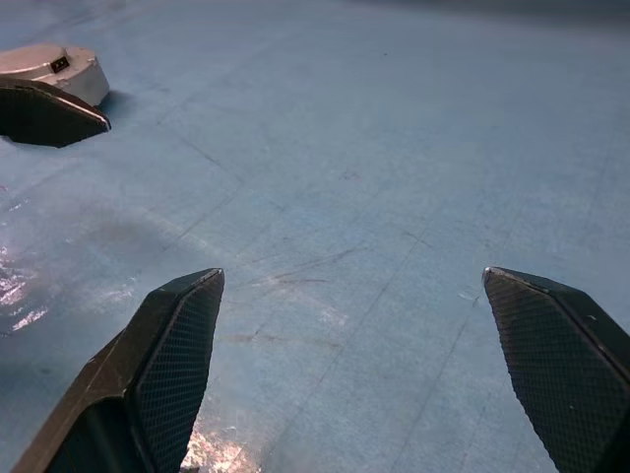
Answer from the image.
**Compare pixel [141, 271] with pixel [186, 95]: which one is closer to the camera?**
pixel [141, 271]

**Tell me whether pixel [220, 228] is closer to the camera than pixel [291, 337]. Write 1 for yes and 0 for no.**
0

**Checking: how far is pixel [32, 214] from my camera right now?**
23.2 cm

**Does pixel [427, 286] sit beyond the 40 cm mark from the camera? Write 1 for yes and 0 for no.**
0

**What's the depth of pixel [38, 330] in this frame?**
17.5 cm

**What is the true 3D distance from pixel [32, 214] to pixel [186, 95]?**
15.8 cm

